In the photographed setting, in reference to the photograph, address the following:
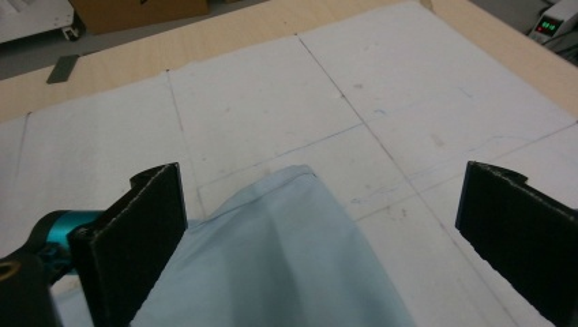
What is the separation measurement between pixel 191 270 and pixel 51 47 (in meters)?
1.94

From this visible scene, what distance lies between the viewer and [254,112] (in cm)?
23.3

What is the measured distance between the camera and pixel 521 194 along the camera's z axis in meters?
0.07

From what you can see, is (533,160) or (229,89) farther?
(229,89)

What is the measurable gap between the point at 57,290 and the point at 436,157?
24.3 centimetres

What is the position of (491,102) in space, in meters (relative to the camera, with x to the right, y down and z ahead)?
(0.151, -0.044, 0.219)

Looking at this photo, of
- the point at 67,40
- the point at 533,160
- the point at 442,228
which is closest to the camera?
the point at 442,228

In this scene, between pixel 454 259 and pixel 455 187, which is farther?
pixel 455 187

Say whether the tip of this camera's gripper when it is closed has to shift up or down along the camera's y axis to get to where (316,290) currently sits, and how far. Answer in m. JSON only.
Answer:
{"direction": "down", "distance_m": 0.050}

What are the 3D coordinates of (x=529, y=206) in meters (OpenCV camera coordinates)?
(0.055, 0.010, 0.068)

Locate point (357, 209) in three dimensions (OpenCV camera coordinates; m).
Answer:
(0.042, 0.028, 0.180)

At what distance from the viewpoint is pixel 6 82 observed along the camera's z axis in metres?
0.32

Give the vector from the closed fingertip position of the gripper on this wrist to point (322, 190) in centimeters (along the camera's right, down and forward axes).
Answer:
(1.2, 1.1, 7.2)

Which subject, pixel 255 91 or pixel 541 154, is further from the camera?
pixel 255 91

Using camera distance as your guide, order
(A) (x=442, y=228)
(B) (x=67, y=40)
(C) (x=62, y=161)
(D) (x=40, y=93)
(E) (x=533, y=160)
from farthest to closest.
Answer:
(B) (x=67, y=40)
(D) (x=40, y=93)
(C) (x=62, y=161)
(E) (x=533, y=160)
(A) (x=442, y=228)

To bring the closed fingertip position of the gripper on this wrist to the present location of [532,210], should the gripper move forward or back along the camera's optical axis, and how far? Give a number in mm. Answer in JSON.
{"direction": "back", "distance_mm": 45}

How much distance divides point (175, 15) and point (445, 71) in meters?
1.67

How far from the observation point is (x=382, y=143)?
206 mm

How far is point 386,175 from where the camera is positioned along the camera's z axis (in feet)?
0.63

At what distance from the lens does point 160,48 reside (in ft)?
1.07

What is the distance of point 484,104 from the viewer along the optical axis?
0.719 ft

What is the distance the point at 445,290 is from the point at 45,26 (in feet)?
6.53

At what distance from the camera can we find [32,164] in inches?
8.74

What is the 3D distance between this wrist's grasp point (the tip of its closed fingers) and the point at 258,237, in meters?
0.06

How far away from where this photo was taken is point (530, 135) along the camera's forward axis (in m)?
0.20

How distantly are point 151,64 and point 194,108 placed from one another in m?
0.11

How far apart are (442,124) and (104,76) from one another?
1.062 ft
